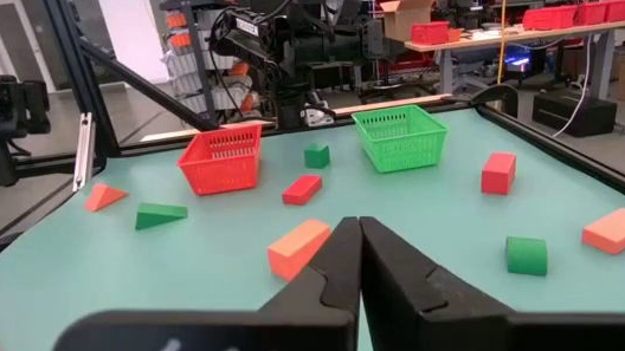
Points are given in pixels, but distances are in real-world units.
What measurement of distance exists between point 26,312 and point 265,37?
50.8 cm

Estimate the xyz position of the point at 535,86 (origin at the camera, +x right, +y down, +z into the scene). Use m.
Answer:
(2.010, -0.800, 3.376)

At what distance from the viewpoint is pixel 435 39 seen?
2.229 metres

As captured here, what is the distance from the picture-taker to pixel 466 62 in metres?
3.359

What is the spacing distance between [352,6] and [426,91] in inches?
127.54

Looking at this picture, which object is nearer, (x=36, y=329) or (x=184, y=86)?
(x=36, y=329)

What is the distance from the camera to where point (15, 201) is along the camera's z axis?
2.789 meters

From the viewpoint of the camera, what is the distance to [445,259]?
0.354 meters

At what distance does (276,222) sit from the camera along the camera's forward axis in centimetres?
45.5

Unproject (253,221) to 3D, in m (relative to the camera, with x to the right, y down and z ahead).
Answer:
(-0.070, 0.055, 0.465)

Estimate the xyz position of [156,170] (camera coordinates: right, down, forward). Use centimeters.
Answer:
(-26.8, -0.9, 66.8)

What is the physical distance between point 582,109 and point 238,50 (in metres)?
2.549

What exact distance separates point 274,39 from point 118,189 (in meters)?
0.352

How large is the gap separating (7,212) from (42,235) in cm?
274.2

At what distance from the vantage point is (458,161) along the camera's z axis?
21.34 inches

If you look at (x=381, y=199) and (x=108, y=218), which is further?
(x=108, y=218)

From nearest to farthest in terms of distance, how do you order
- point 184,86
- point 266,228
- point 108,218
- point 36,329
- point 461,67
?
point 36,329 < point 266,228 < point 108,218 < point 184,86 < point 461,67

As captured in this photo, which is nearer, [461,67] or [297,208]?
[297,208]

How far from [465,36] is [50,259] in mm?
2522

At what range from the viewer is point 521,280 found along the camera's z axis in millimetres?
315

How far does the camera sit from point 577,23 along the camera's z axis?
2244 millimetres

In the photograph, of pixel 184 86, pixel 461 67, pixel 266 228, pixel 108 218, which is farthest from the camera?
pixel 461 67

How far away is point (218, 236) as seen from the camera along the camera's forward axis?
1.447ft
